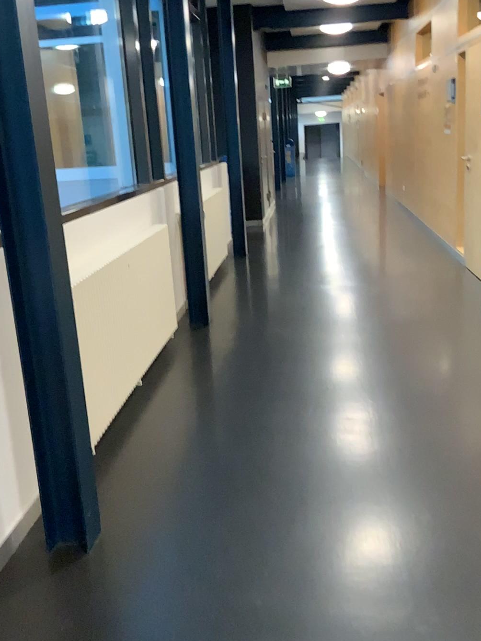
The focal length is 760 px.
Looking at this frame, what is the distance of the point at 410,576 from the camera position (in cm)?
245

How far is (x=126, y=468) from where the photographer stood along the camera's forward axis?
3387 mm

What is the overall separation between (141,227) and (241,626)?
8.82 ft

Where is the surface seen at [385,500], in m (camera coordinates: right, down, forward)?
(0.56, 0.70, 2.96)

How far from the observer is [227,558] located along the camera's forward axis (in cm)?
263

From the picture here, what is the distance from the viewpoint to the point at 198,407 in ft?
13.4

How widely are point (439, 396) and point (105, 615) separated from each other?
2.27 m

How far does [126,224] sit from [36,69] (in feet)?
5.96

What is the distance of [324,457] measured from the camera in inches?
133

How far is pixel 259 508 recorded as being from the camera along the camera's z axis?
9.74 ft

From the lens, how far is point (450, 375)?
14.2ft

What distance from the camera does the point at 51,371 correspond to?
2.62 metres

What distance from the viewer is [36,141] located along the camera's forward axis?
2423mm

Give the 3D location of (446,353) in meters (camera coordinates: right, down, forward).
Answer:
(1.27, 0.21, 4.71)

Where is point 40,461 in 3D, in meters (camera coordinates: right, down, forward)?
(-0.71, 0.50, 2.72)
